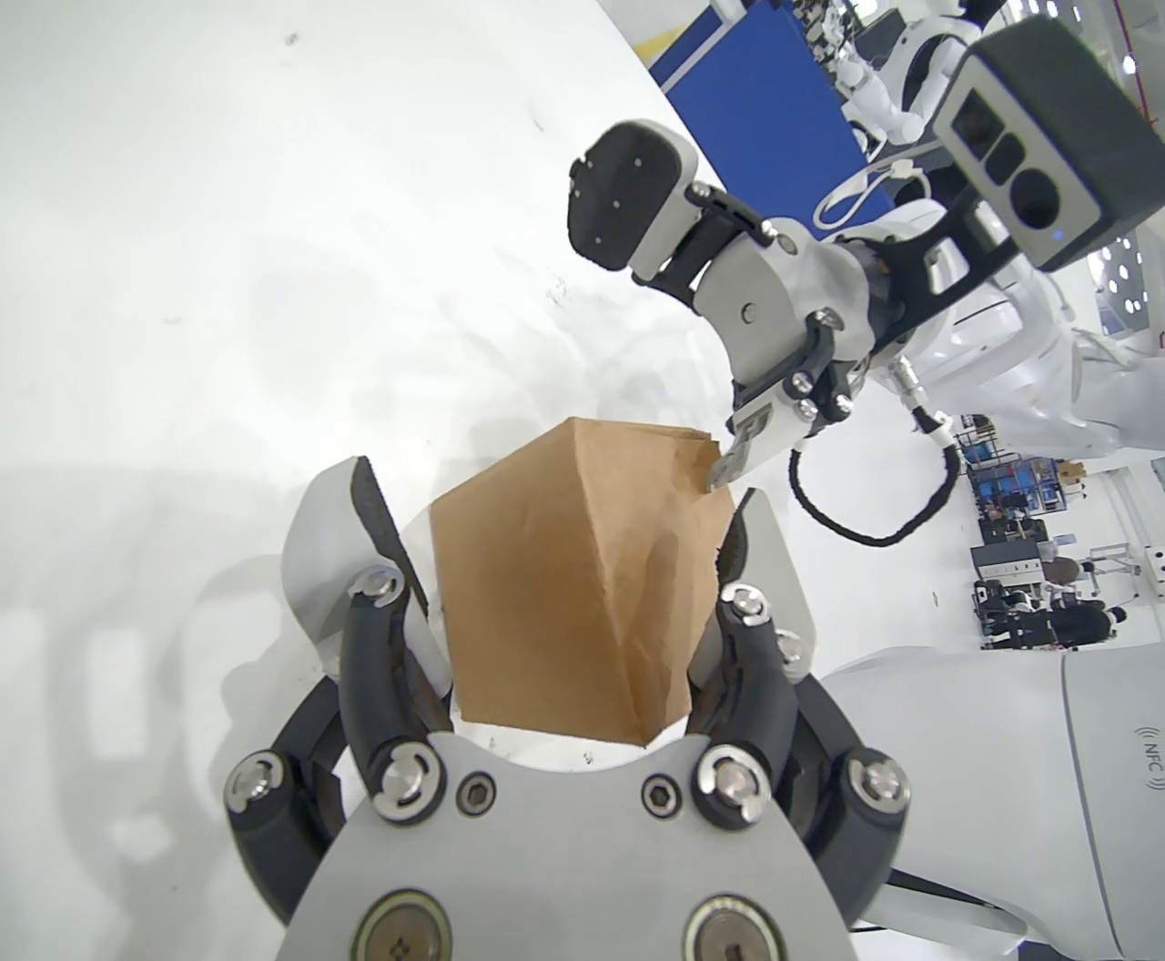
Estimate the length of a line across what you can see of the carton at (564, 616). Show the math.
Real span ≈ 8.4 cm
Edge pixels: (547, 732), (595, 420)
Apparent span = √((595 − 547)² + (732 − 420)²) = 316 px
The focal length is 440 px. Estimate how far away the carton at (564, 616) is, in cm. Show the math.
Depth = focal length × real span ÷ apparent span = 440 × 8.4 ÷ 316 = 11.7 cm
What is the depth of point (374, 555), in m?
0.091
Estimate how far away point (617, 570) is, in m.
0.104
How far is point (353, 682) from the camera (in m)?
0.070
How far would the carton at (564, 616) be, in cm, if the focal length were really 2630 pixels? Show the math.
Depth = focal length × real span ÷ apparent span = 2630 × 8.4 ÷ 316 = 69.9 cm
